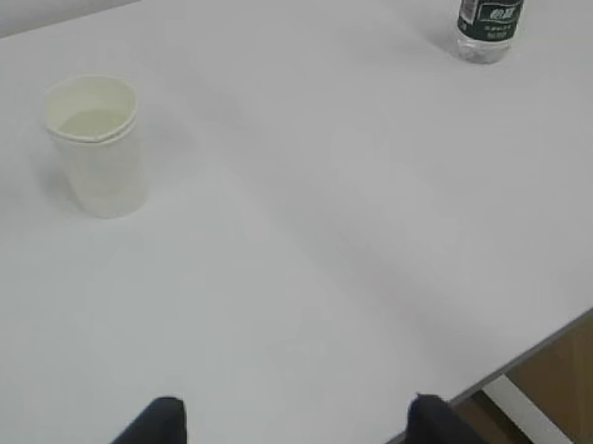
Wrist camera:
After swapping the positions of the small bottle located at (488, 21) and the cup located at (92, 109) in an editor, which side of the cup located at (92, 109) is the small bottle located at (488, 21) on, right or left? left
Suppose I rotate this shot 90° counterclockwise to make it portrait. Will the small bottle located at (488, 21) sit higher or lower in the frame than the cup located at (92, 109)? higher
